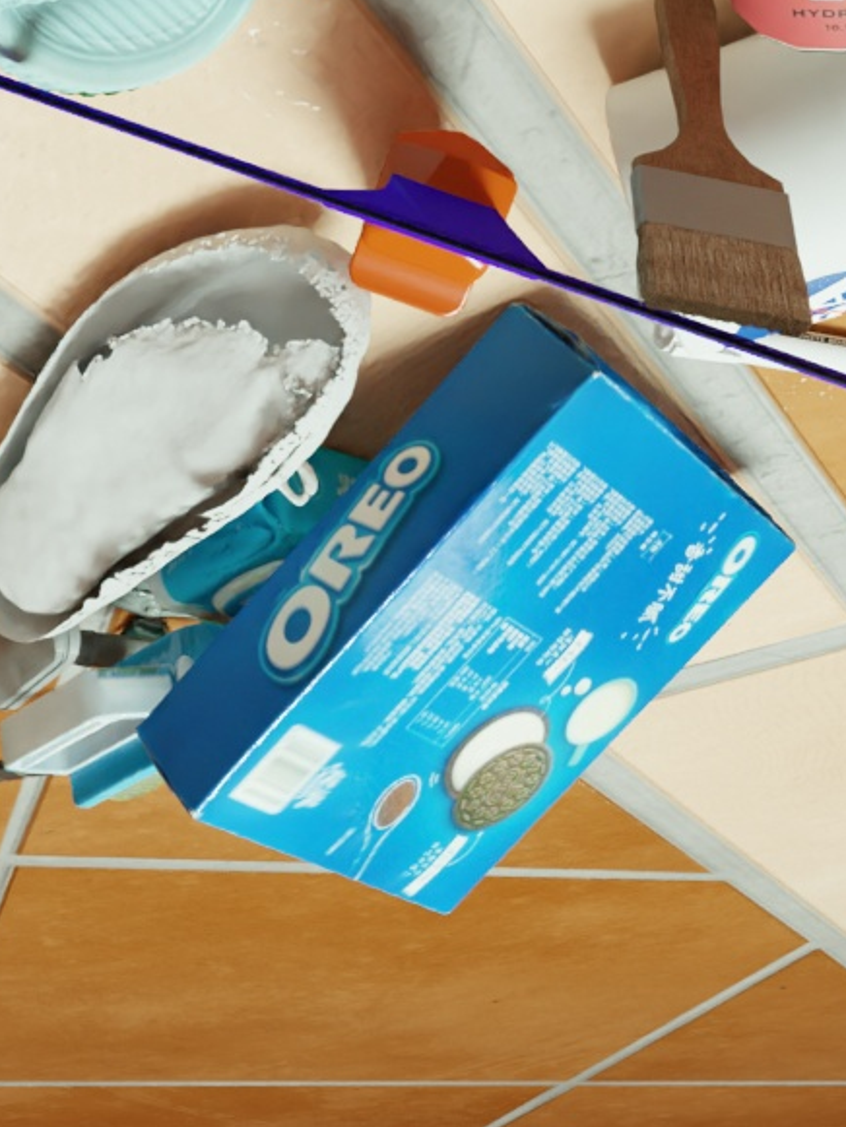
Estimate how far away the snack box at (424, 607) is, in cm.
75.2
